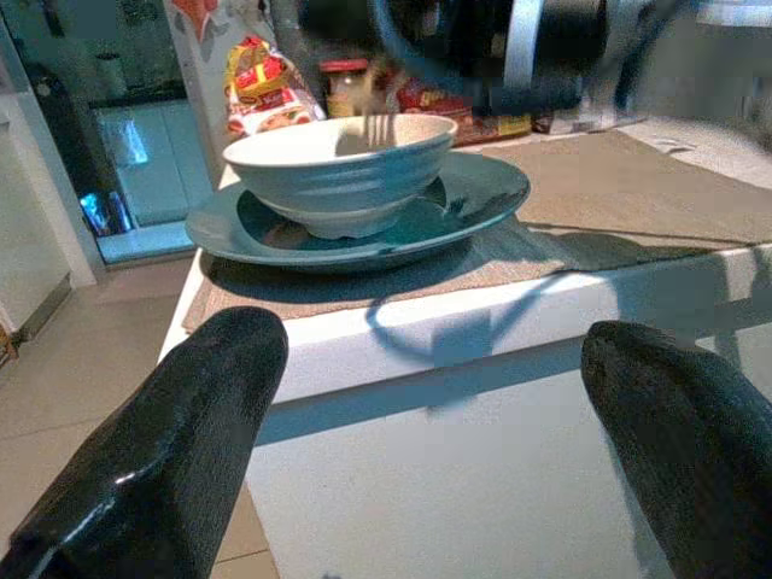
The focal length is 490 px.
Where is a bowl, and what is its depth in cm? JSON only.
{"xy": [320, 174], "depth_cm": 28.3}
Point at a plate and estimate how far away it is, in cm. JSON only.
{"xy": [478, 189], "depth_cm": 38.3}
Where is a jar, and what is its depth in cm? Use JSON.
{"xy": [344, 75], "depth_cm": 61.1}
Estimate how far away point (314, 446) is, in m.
0.313
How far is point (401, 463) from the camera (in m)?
0.338
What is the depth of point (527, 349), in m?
0.308
